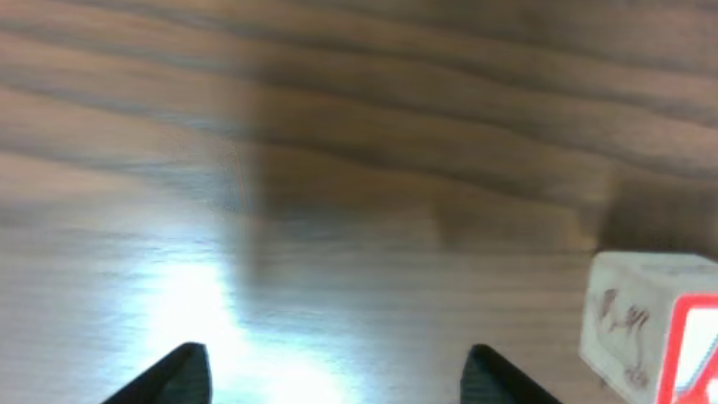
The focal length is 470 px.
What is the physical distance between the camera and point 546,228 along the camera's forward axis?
12.8cm

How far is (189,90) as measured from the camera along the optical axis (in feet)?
0.38

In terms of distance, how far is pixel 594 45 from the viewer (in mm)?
120

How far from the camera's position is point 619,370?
115 mm

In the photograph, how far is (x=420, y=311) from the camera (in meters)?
0.13

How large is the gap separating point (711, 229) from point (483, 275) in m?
0.06

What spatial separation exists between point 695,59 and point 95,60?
15.1cm

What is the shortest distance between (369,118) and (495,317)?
0.07 meters

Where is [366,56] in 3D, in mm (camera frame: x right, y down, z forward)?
(2, -36, 116)

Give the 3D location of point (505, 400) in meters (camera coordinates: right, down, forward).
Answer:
(0.022, 0.031, 0.073)

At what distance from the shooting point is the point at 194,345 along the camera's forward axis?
0.289 feet

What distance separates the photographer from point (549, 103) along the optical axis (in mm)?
122

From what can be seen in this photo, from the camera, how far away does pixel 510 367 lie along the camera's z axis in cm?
8.2

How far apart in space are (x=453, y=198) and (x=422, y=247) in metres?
0.01

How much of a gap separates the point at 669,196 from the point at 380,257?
0.08m

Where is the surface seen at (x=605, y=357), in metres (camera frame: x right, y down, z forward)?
(0.062, 0.039, 0.120)

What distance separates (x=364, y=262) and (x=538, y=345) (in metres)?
0.06

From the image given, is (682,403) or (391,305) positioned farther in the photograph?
(391,305)

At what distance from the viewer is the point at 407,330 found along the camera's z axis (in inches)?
5.12

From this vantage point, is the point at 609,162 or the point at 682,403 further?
the point at 609,162
